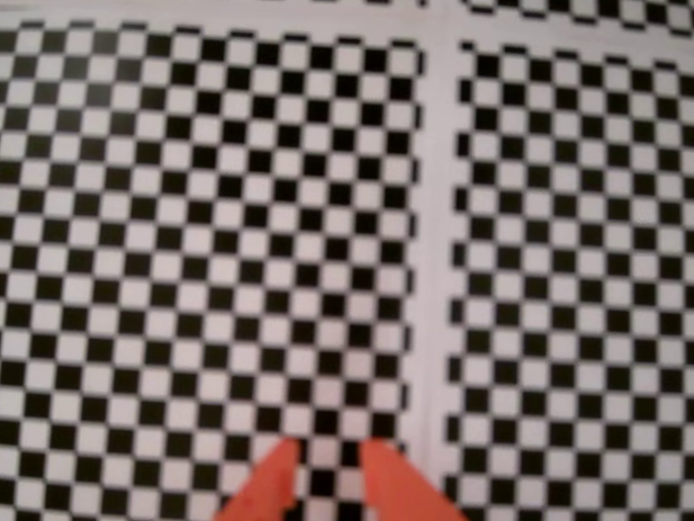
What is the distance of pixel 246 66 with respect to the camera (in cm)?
9.0

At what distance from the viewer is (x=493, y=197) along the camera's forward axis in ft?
0.302

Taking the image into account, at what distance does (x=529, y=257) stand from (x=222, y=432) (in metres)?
0.081

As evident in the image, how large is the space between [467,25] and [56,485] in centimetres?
13.9

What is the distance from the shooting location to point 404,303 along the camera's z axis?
90 mm

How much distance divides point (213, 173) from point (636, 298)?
103mm

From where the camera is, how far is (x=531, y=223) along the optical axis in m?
0.093

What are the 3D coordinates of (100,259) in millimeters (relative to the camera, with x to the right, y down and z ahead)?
(-55, 0, 87)

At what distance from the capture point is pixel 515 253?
92 millimetres

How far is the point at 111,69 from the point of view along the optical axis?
8.8 centimetres

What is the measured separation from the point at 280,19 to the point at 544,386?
10.5 cm

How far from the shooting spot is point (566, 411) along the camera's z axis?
0.299 feet

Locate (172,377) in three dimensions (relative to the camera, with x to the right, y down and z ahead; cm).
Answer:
(-3.9, 2.6, 8.6)

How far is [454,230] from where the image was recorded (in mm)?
91

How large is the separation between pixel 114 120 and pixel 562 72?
10.5 cm

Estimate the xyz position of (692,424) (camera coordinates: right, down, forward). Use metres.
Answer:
(0.083, 0.040, 0.093)

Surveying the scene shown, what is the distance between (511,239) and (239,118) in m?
0.069

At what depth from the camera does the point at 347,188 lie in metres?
0.091
